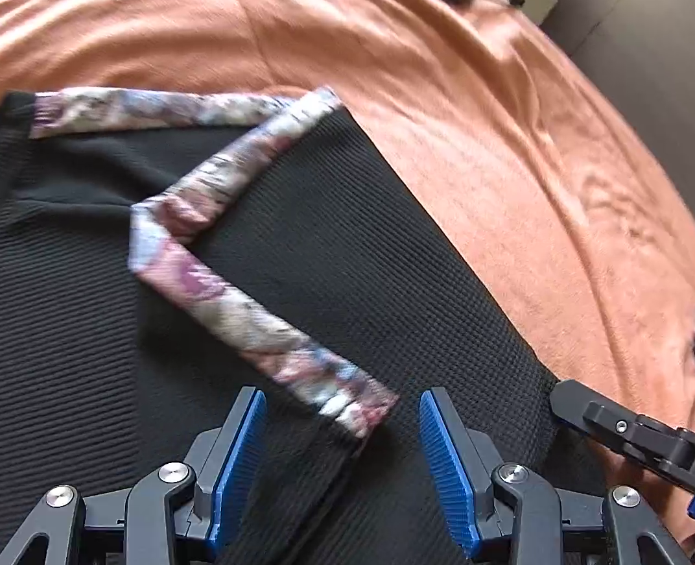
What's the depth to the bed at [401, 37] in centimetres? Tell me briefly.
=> Approximately 25.4 cm.
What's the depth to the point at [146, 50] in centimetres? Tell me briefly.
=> Its depth is about 18.1 cm.
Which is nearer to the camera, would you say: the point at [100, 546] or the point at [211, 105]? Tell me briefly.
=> The point at [100, 546] is closest.
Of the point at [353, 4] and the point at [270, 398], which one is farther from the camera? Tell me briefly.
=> That would be the point at [353, 4].
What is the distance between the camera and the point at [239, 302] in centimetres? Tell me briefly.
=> It's roughly 14.2 cm from the lens.
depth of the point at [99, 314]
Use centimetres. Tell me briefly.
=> Estimated at 12.9 cm.
